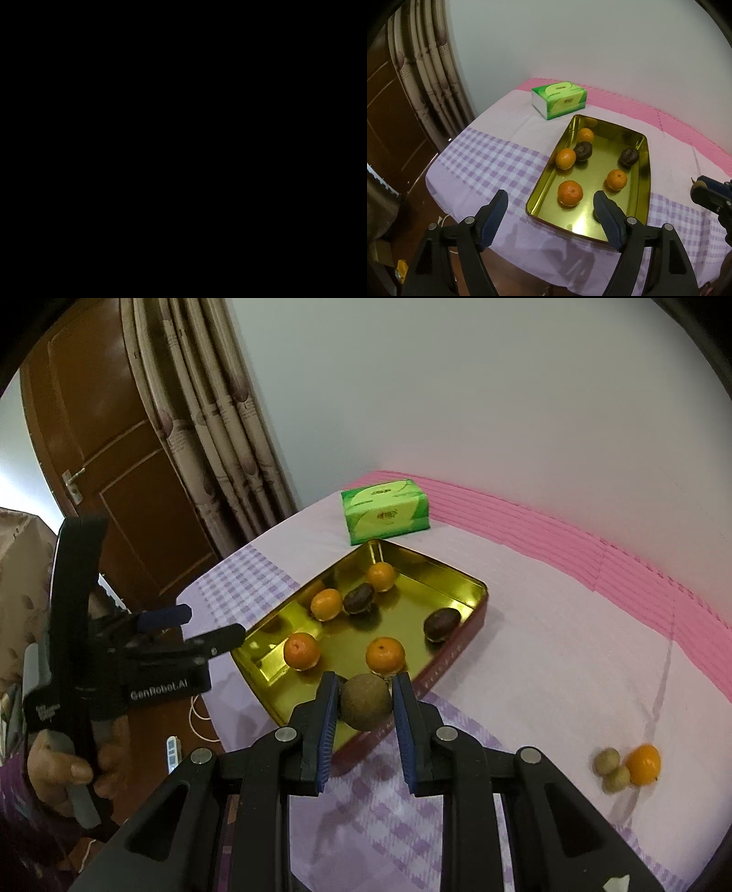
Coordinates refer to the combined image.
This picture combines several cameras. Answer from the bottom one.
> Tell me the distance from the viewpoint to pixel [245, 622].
38.0 centimetres
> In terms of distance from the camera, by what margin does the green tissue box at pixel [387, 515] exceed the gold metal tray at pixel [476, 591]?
13.4 centimetres
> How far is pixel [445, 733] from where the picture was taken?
7.4 centimetres
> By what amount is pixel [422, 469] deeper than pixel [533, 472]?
20.1 centimetres
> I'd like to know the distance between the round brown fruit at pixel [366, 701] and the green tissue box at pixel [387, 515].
36.0 centimetres
